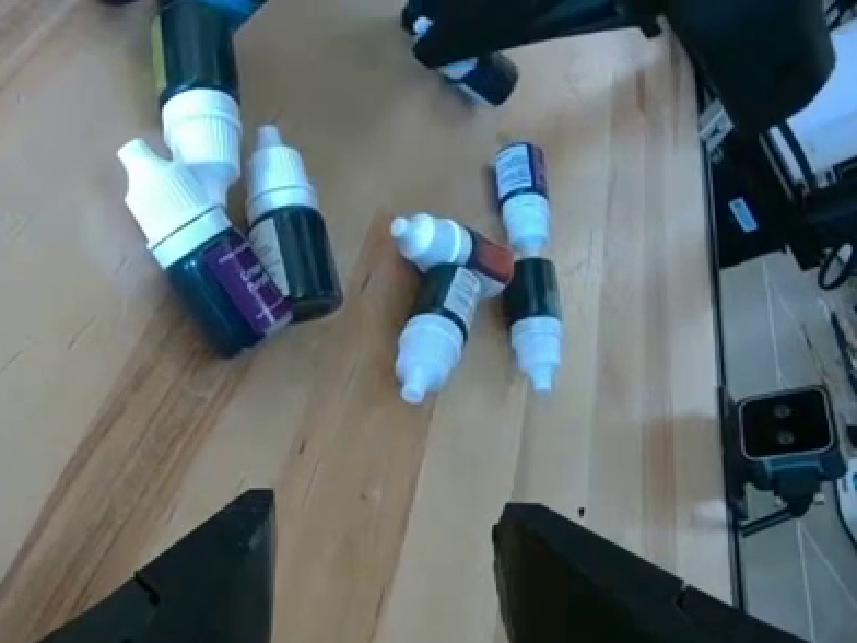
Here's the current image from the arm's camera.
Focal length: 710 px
In Hebrew reading order, which of the white cap at (x=202, y=127) or the small dark food coloring bottle at (x=449, y=294) would be read last?
a. the small dark food coloring bottle
b. the white cap
-> b. the white cap
Reading the picture like a line of English text, which of the small dark food coloring bottle at (x=449, y=294) or the white cap at (x=202, y=127) would you reach last?
a. the white cap
b. the small dark food coloring bottle
-> b. the small dark food coloring bottle
